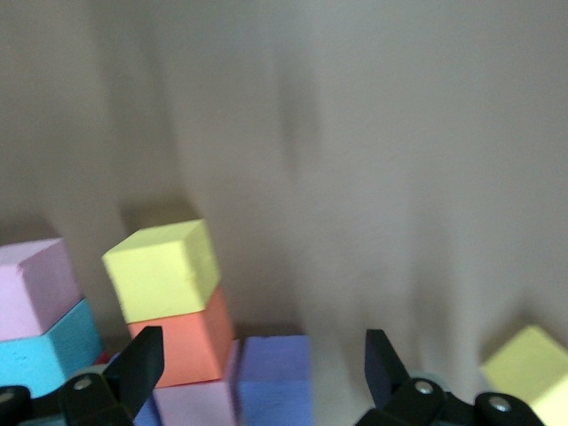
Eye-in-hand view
If this photo were flipped top to bottom, would the pink block located at (40, 290) appear to the left or right of the yellow block located at (162, 270)?

left

To drag the orange block located at (198, 337) away from the centre of the photo, which way should it be pulled, left or right?

left

If the photo were rotated a quarter turn counterclockwise, would the yellow block located at (162, 270) end up nearer the top or bottom?

bottom

If the pink block located at (40, 290) were nudged slightly leftward in the image, would it get farther sideways from the orange block located at (198, 337)?

yes

Taking image rows numbered from the bottom, is the row of the yellow block located at (162, 270) minus the row of the orange block located at (198, 337) negative or positive?

positive

Viewing this photo on a small screen that starts at the top and scrolls down, which of the yellow block located at (162, 270) or the orange block located at (198, 337) comes into view last?

the orange block

